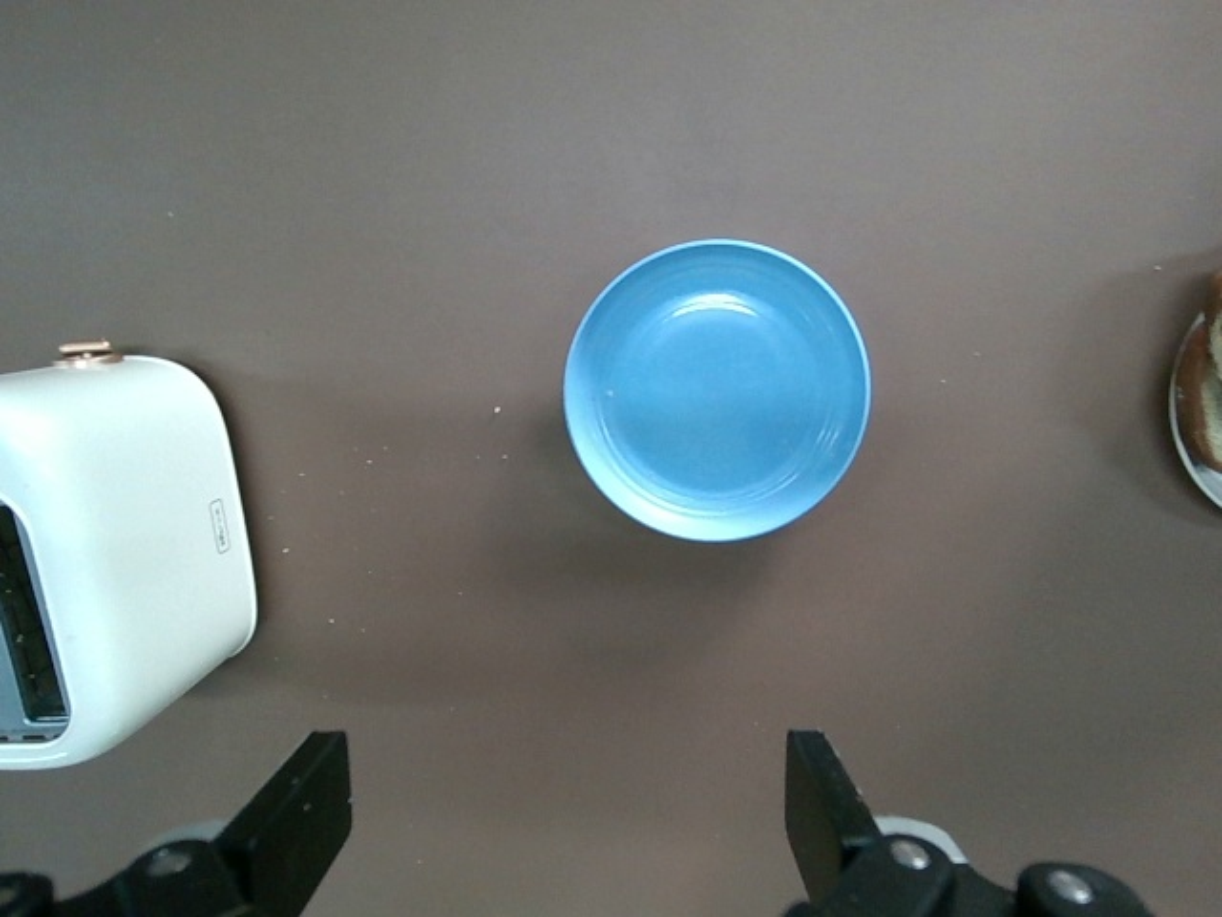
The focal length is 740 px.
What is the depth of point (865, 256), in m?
0.48
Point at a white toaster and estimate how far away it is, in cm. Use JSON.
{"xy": [125, 545], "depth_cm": 42.2}
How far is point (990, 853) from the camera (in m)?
0.58
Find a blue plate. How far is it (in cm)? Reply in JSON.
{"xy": [718, 367], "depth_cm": 49.6}
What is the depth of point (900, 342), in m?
0.49
